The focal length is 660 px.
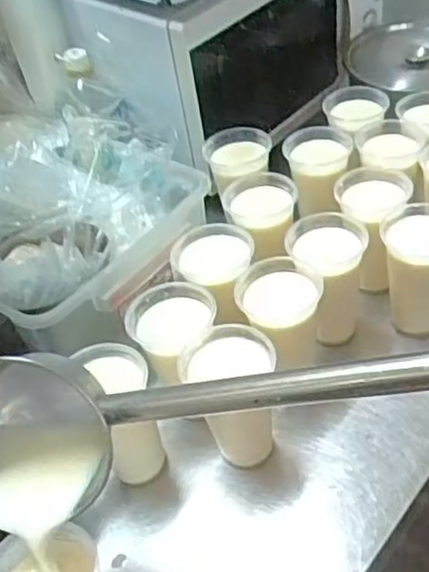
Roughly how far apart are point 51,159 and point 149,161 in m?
0.139

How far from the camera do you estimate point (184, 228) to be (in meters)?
0.766

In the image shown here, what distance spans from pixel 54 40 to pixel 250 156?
0.327 m

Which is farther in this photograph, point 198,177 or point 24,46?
point 24,46

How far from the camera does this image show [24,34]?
945 millimetres

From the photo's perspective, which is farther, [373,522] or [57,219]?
[57,219]

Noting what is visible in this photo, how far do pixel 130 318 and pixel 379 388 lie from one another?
353 millimetres

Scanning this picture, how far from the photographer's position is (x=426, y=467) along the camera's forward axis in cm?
62.7

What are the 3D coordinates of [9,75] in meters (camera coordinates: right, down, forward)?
(-0.279, -0.287, 0.967)

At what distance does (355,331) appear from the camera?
2.520ft

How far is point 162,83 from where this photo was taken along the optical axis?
0.888m

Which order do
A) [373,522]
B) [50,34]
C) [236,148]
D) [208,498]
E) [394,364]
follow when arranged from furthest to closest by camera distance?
[50,34]
[236,148]
[208,498]
[373,522]
[394,364]

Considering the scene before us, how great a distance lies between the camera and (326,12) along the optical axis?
102.5 centimetres

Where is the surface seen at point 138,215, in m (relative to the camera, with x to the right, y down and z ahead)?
(-0.087, -0.081, 0.797)

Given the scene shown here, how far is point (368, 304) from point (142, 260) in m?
0.280

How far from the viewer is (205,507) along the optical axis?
676mm

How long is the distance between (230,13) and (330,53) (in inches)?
9.77

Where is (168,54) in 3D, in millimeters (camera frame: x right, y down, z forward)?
(-54, -284, 847)

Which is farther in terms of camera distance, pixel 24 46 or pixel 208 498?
pixel 24 46

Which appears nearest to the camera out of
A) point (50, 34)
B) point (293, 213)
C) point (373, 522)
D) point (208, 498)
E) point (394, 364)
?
point (394, 364)

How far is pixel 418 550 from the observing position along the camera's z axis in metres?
1.342

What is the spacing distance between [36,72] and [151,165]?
0.902 ft

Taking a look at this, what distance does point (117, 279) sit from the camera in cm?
71.2
